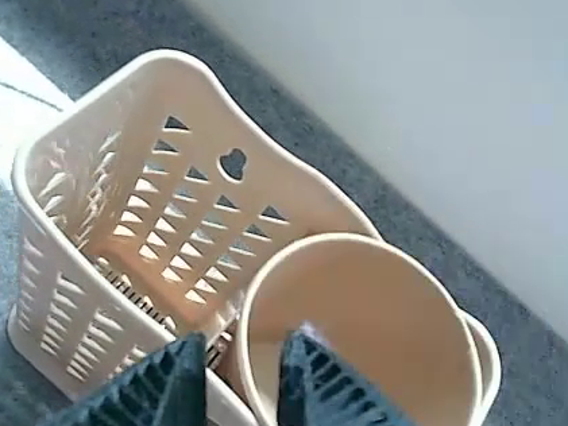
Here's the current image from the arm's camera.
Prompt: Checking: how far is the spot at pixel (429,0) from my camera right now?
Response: The depth is 32.6 centimetres.

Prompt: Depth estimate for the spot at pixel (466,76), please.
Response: Roughly 34.3 centimetres from the viewpoint.

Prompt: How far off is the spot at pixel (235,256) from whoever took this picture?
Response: The spot at pixel (235,256) sits about 25.2 centimetres away.

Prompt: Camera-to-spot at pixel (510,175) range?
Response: 36.9 centimetres, roughly.

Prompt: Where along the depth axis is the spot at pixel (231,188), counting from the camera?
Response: It's about 22.4 centimetres away.

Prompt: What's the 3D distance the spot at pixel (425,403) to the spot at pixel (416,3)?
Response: Around 22.1 centimetres, point to point.

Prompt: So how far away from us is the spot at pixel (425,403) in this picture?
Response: About 19.3 centimetres.

